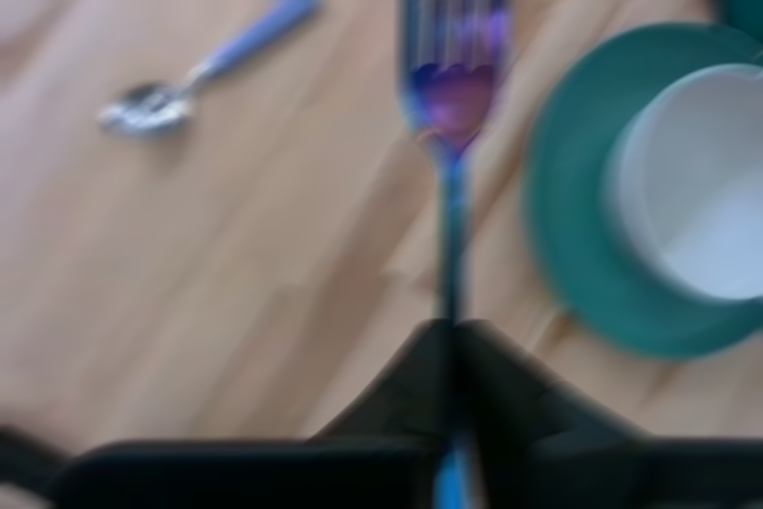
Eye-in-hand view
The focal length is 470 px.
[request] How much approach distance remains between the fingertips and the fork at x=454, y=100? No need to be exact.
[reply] The gripper's remaining advance to be level with the fork at x=454, y=100 is 2 cm.
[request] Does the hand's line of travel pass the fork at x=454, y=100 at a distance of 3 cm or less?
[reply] No
